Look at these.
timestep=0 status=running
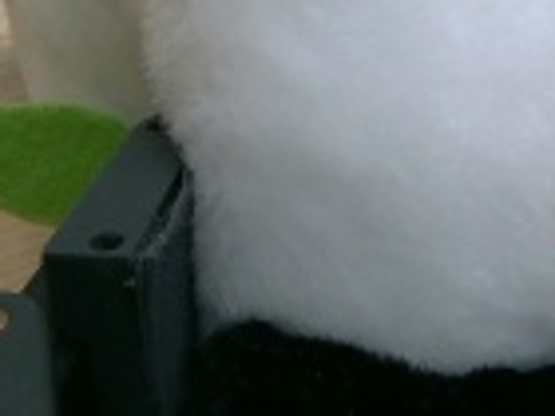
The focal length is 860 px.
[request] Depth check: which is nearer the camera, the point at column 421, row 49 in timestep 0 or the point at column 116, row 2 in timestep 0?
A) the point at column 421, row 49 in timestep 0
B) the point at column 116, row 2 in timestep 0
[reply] A
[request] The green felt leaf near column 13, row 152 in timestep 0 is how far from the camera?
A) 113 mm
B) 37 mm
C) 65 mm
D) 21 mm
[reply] A
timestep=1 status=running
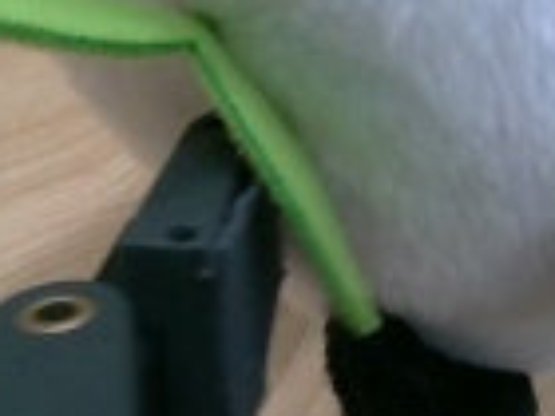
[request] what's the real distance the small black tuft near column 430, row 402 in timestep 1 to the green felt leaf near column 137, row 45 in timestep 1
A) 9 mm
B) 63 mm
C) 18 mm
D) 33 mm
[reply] B
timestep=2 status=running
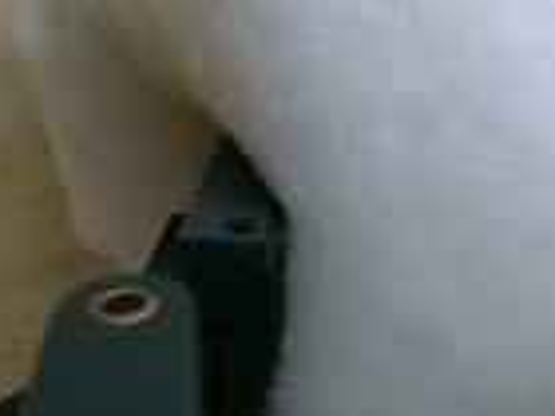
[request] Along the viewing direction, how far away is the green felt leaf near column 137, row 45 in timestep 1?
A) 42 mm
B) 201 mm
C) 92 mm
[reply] C
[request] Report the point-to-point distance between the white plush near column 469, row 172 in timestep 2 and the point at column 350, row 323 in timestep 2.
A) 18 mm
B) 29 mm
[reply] A
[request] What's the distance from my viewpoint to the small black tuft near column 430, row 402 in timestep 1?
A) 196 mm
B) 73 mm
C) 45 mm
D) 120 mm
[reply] D
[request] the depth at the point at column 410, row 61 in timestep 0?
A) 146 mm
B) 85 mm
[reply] B
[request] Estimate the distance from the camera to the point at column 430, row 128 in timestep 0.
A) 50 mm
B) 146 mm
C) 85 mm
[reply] C
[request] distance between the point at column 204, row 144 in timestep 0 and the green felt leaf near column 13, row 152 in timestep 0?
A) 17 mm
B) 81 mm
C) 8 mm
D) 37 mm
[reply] D
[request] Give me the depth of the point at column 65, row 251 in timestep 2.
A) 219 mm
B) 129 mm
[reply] A
